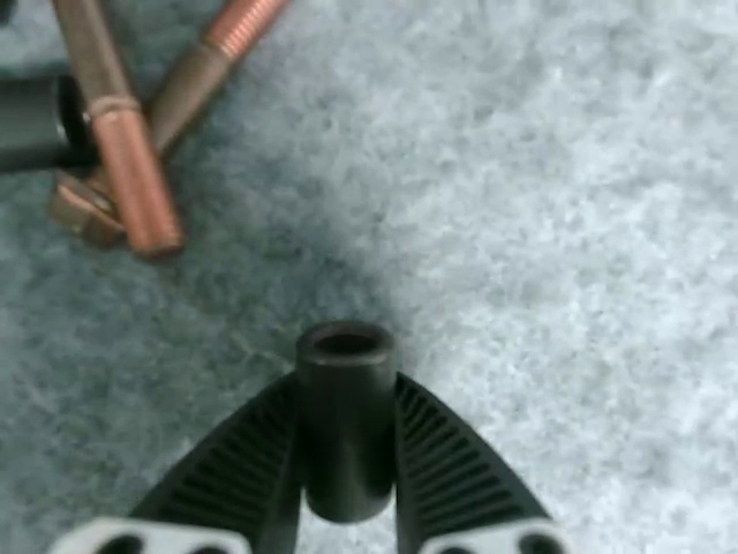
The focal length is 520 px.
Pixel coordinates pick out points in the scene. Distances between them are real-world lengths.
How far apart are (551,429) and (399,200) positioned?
65mm

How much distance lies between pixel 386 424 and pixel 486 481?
0.023 meters

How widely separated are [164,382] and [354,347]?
0.042m

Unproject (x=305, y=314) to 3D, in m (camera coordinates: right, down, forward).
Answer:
(-0.017, 0.008, 0.116)

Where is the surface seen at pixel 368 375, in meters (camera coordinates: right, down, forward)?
(-0.003, 0.018, 0.097)

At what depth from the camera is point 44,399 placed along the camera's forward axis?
0.109 m

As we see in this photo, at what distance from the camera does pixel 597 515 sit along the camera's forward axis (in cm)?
12.5

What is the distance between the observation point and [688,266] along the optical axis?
0.126 m

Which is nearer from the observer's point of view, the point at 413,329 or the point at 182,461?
the point at 182,461

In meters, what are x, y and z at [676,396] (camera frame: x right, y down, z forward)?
(0.071, 0.029, 0.127)

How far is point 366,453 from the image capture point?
0.101m

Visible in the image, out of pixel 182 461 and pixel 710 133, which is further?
pixel 710 133

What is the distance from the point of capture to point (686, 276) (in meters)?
0.126

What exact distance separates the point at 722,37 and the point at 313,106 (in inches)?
4.02

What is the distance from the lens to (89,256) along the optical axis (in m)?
0.110

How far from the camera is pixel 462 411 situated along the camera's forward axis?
121 mm

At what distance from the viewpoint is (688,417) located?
127 millimetres

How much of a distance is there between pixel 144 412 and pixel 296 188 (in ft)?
0.191

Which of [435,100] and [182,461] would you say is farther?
[435,100]

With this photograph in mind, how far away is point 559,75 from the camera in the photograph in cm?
12.2
